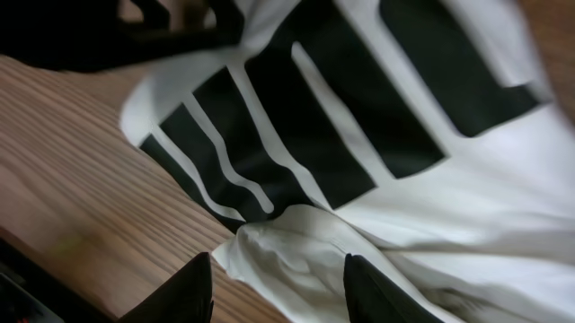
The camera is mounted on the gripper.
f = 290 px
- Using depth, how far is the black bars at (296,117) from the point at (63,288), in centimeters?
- About 33.5 cm
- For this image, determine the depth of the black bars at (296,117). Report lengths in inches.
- About 6.4 in
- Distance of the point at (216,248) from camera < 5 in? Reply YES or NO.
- NO
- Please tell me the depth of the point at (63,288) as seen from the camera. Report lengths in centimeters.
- About 31.6 cm
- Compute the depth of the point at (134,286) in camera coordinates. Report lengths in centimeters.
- About 27.3 cm
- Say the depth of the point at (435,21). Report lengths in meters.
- About 0.132 m
